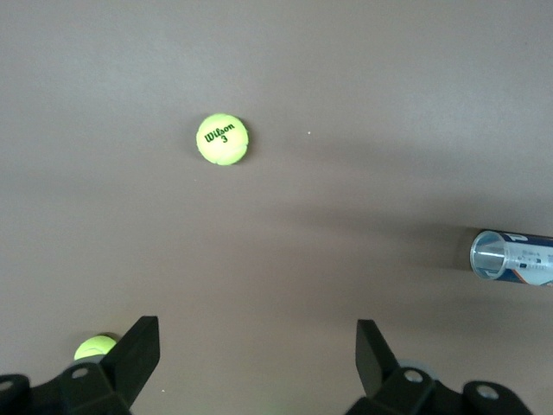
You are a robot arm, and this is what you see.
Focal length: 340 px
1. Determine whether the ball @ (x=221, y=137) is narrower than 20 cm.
yes
